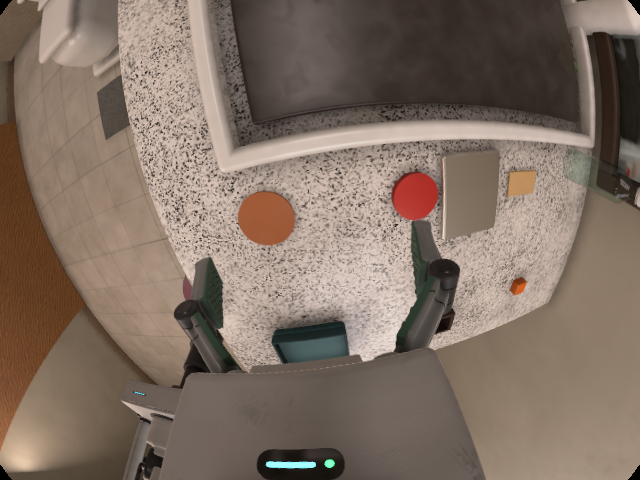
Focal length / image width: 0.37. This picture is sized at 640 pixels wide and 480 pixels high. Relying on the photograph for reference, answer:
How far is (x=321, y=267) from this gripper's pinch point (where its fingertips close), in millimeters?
161

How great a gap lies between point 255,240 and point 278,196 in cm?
6.5

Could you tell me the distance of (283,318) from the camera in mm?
360

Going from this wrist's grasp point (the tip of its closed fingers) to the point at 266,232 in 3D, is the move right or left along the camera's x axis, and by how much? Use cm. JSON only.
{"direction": "left", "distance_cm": 5.9}

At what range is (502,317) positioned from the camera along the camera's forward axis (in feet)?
1.37

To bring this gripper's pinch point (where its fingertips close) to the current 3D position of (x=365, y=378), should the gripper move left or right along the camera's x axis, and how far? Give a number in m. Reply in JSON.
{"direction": "right", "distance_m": 0.017}

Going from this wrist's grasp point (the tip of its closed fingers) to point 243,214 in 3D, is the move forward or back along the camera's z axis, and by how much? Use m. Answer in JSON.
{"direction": "forward", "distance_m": 0.112}

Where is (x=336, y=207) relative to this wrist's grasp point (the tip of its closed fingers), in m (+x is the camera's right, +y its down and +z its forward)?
(0.026, -0.048, 0.118)

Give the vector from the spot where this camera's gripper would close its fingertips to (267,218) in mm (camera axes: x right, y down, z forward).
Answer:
(-56, -35, 116)

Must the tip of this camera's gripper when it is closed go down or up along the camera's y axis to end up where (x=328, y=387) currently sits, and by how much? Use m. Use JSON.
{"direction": "down", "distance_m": 0.027}

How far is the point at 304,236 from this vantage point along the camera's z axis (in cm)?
29.3

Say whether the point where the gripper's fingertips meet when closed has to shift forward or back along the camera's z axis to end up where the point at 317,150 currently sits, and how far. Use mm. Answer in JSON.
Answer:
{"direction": "forward", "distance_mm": 52}

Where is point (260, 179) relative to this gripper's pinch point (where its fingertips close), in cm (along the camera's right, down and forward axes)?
(-6.1, -7.8, 9.8)

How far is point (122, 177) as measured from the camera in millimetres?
1030

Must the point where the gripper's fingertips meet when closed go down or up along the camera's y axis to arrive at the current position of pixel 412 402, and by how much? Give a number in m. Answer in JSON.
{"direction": "down", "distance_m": 0.028}

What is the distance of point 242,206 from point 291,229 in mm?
65

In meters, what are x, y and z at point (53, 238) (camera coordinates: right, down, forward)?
(-2.457, -0.014, 1.154)

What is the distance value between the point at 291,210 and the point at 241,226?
0.07 meters

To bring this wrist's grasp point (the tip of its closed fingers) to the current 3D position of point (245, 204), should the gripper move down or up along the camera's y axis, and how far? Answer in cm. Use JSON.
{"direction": "up", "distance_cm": 5.1}

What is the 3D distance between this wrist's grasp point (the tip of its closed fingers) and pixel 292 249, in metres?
0.15
